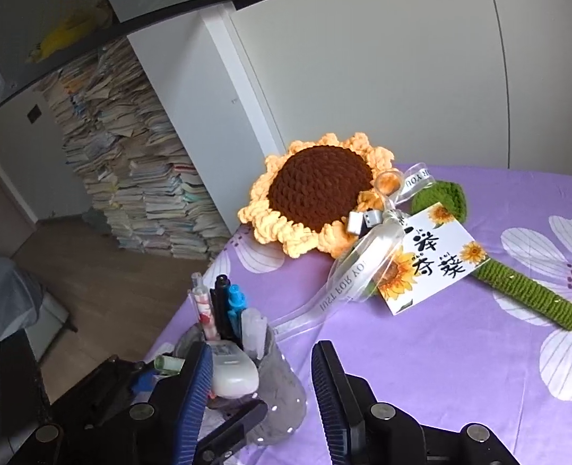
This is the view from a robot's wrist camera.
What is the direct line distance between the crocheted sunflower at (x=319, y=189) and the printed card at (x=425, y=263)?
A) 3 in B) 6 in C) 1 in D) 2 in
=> B)
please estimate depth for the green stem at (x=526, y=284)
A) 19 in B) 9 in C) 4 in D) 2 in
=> B)
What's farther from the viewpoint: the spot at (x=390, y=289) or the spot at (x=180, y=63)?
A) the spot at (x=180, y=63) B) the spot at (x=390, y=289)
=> A)
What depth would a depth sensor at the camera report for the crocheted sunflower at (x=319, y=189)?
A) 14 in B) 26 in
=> A)
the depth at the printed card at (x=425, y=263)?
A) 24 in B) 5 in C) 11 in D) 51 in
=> C)
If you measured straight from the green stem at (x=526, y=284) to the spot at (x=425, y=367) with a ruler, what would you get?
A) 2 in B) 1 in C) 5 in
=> C)
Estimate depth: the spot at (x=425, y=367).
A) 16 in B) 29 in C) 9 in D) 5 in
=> C)
